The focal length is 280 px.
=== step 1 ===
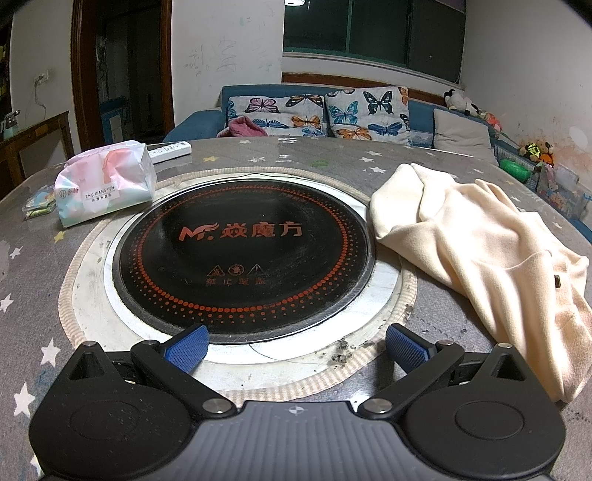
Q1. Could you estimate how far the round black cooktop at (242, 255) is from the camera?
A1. 21.8 cm

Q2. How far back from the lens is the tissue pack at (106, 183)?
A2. 23.1 cm

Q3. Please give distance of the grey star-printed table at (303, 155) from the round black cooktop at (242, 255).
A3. 25.5 cm

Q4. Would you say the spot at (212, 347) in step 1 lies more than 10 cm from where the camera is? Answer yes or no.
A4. yes

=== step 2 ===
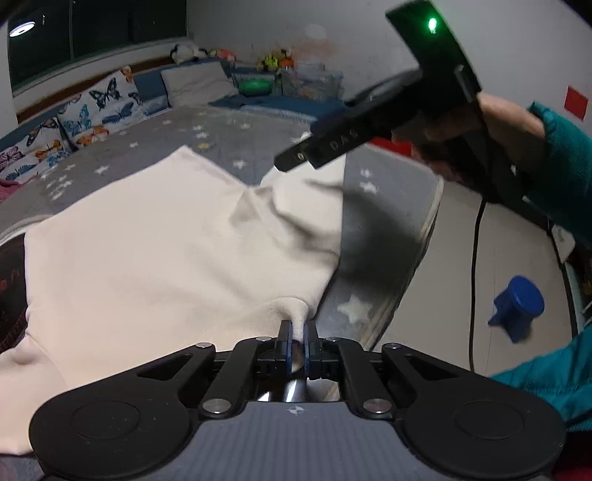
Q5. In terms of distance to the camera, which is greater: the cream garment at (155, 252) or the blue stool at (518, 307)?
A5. the blue stool

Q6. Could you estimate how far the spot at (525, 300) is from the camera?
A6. 76.2 cm

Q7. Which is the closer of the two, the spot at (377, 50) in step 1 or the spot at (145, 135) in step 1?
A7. the spot at (377, 50) in step 1

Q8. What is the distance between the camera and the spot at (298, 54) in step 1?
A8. 187.0 cm

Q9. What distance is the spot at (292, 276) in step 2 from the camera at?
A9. 21.5 cm

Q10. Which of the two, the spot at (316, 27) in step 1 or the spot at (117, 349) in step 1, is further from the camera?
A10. the spot at (316, 27) in step 1

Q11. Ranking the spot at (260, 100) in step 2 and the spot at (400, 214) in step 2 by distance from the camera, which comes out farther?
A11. the spot at (260, 100) in step 2

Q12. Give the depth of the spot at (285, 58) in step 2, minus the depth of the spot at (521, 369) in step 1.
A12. 180.9 cm

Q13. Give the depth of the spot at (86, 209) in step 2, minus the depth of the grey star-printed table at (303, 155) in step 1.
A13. -13.5 cm

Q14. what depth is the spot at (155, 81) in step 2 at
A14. 157.0 cm

